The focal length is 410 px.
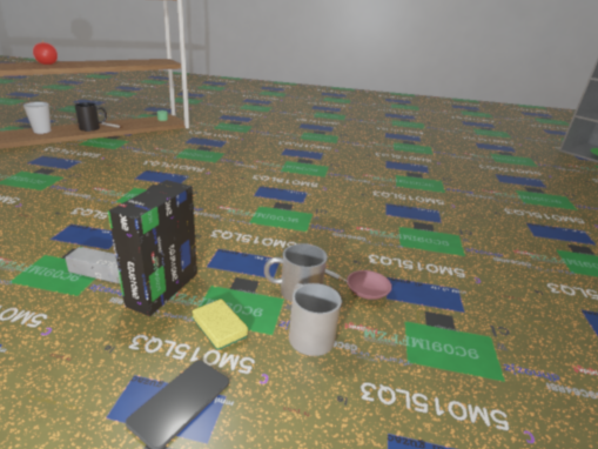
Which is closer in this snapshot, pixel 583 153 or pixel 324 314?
pixel 324 314

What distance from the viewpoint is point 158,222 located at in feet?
2.35

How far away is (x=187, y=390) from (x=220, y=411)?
6.1 centimetres

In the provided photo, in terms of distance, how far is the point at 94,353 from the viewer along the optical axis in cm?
67.2

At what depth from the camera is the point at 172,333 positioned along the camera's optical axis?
729 mm

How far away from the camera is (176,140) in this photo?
1680 millimetres

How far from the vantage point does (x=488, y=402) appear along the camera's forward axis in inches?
26.02

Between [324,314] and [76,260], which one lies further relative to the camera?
[76,260]

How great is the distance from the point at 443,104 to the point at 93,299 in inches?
95.79

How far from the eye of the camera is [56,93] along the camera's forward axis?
224.7 centimetres

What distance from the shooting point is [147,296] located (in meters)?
0.74

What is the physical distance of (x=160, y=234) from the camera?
2.395ft

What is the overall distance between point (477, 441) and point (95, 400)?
1.845 ft

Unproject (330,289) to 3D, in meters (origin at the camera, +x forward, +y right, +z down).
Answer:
(0.732, 0.056, 0.115)

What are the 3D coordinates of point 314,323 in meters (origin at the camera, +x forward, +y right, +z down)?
(0.679, 0.025, 0.164)

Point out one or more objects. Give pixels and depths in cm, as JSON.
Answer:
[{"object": "mug", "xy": [314, 326], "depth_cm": 68.1}, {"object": "sponge", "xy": [220, 324], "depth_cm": 72.5}, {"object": "bowl", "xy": [369, 285], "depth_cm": 90.4}]

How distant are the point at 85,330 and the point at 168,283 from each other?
0.549ft
